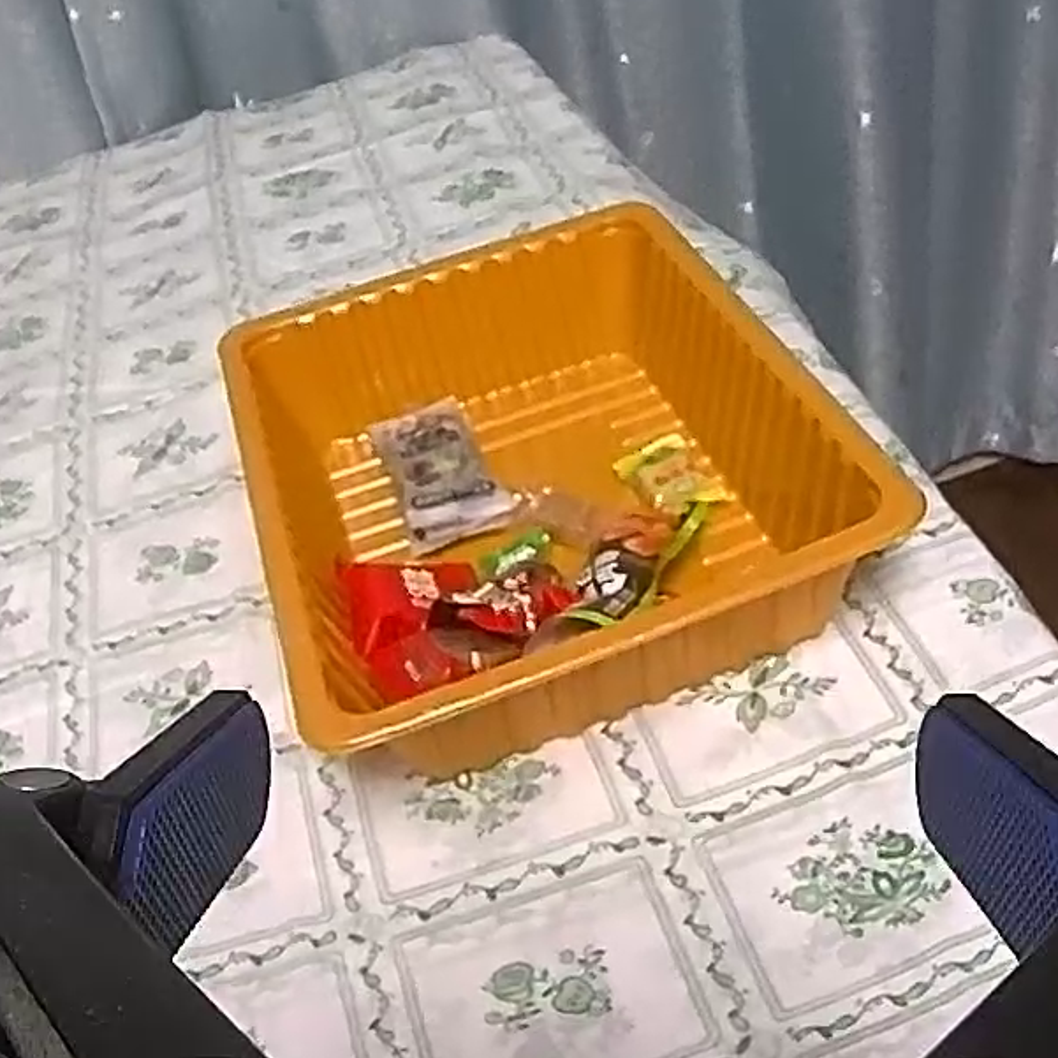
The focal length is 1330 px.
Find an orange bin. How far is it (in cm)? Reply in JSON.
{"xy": [592, 337], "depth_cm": 63.9}
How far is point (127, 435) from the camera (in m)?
0.652
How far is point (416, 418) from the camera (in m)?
0.592
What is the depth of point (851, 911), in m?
0.379
